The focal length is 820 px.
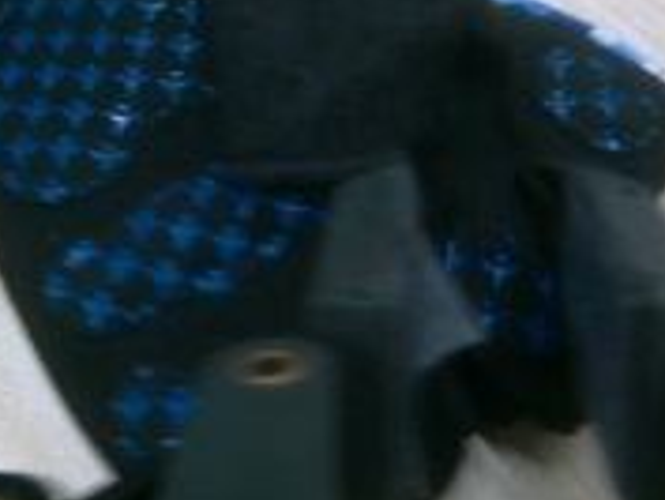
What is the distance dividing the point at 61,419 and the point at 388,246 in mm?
60

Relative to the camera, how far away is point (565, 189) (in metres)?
0.088

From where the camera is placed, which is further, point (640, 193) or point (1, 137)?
point (1, 137)

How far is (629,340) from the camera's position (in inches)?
2.74

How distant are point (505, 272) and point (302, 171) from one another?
26 millimetres

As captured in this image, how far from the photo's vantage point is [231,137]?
10.0 cm

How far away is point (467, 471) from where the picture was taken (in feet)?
0.342

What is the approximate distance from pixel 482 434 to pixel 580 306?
0.023m

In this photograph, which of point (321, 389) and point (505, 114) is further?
point (505, 114)

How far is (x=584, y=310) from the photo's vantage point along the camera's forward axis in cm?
8.2

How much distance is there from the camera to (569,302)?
87 millimetres

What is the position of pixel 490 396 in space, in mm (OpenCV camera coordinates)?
(18, 16, 91)

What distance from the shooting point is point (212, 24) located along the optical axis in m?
0.108

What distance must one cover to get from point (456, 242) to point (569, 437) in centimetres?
2.8

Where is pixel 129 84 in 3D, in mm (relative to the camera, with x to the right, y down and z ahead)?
(-27, -23, 112)

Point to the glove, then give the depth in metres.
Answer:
(234, 50), 0.103 metres

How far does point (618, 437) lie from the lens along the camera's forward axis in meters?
0.074

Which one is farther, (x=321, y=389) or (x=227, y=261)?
(x=227, y=261)
